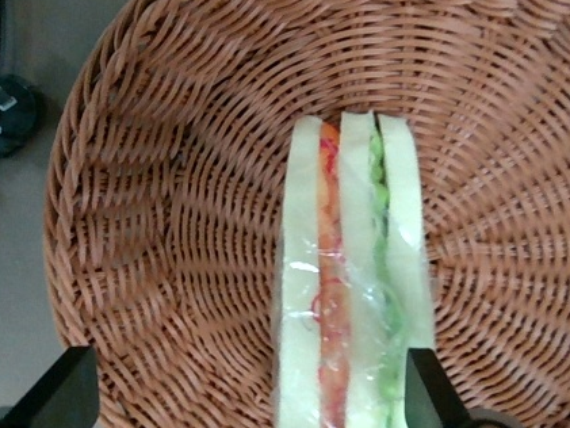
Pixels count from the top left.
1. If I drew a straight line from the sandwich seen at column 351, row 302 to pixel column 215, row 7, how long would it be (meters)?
approx 0.124 meters
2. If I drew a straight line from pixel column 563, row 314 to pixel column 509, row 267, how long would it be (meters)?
approx 0.031 meters
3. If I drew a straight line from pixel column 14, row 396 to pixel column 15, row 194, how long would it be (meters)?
approx 0.128 meters
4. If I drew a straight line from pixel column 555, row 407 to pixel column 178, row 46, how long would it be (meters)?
approx 0.230 meters
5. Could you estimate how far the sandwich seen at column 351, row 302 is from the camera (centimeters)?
Somewhere near 17.4 centimeters.
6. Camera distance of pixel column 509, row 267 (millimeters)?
That's 226 millimeters.
